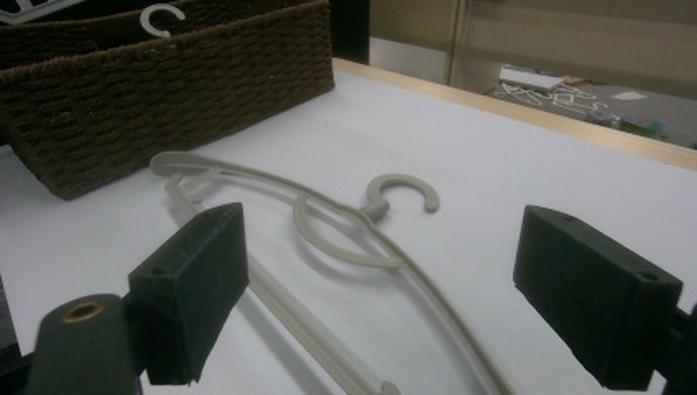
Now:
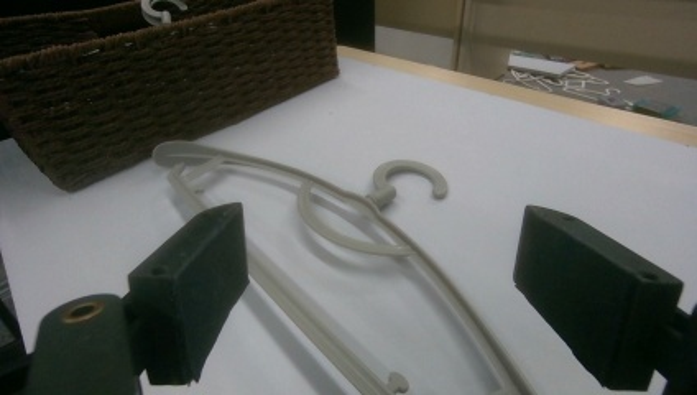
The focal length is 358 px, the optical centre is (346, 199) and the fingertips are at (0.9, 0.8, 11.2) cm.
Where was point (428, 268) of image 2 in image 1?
[420, 280]
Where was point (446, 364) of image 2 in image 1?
[436, 374]
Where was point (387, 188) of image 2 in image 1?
[380, 201]
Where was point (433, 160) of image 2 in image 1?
[425, 174]
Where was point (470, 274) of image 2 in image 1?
[461, 285]
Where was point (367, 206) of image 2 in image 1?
[361, 219]
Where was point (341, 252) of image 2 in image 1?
[335, 264]
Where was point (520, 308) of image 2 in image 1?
[509, 319]
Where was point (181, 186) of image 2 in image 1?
[178, 196]
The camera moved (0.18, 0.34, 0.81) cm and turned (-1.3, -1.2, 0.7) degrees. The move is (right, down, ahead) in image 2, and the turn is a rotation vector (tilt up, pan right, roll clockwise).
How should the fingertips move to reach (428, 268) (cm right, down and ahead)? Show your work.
Match in image 1: (420, 280)
Lens distortion: small
Without the rotation = (420, 280) rotated by (1.3, 1.2, -0.7) degrees = (428, 271)
Parallax in y = 271 - 268 = 3 px, too small to triangulate
Depth by eye ≈ 23.1 cm
Right of the camera = (x - centre x) × depth / focal length = (428 - 346) × 23.1 / 358 = 5.3 cm
Down from the camera = (y - centre y) × depth / focal length = (268 - 199) × 23.1 / 358 = 4.5 cm
Offset = (right, down, depth) - fingertips = (5.3, 4.5, 23.1) - (0.9, 0.8, 11.2) = (4.4, 3.7, 11.9) cm
Between the fingers? no
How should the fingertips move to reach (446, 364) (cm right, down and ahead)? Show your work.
Match in image 1: (436, 374)
Lens distortion: small
Without the rotation = (436, 374) rotated by (1.3, 1.2, -0.7) degrees = (445, 364)
Parallax in x = 445 - 446 = -1 px, too small to triangulate
Depth by eye ≈ 19.1 cm
Right of the camera = (x - centre x) × depth / focal length = (446 - 346) × 19.1 / 358 = 5.3 cm
Down from the camera = (y - centre y) × depth / focal length = (364 - 199) × 19.1 / 358 = 8.8 cm
Offset = (right, down, depth) - fingertips = (5.3, 8.8, 19.1) - (0.9, 0.8, 11.2) = (4.4, 8.0, 7.9) cm
Between the fingers? no
